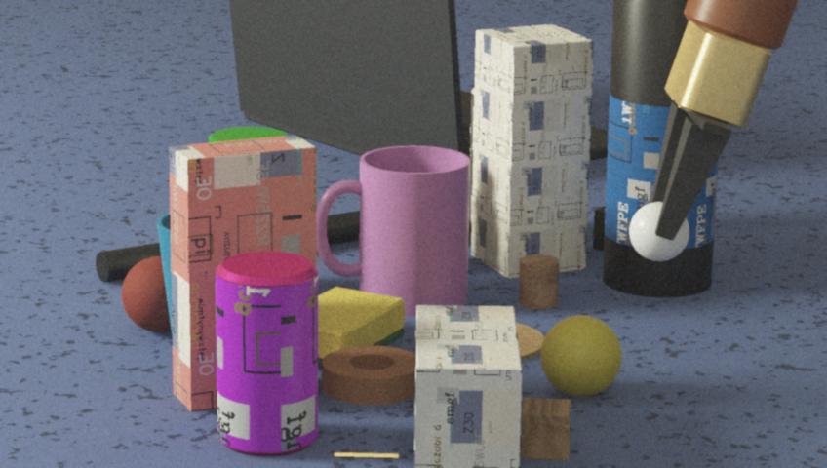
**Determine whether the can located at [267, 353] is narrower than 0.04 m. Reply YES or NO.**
NO

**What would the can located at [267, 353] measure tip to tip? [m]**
around 0.13 m

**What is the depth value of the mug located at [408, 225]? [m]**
around 1.76 m

